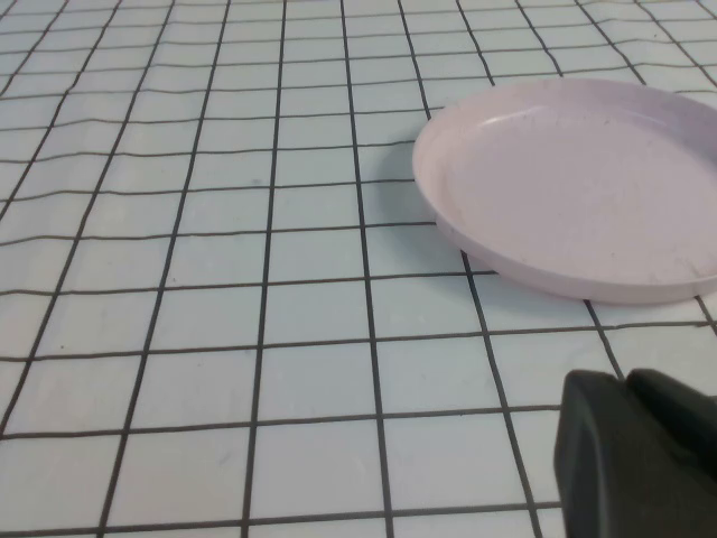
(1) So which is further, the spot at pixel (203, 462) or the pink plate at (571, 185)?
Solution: pink plate at (571, 185)
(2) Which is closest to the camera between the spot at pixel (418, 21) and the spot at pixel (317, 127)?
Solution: spot at pixel (317, 127)
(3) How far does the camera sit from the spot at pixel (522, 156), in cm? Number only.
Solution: 38.9
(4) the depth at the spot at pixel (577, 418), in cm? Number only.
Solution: 9.5
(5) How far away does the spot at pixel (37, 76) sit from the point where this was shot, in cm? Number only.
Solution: 50.9
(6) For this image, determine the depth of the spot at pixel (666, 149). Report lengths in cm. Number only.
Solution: 38.7
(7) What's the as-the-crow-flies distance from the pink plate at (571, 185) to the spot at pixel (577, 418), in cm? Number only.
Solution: 29.3
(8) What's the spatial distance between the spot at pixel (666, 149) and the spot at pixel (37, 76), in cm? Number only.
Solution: 43.7
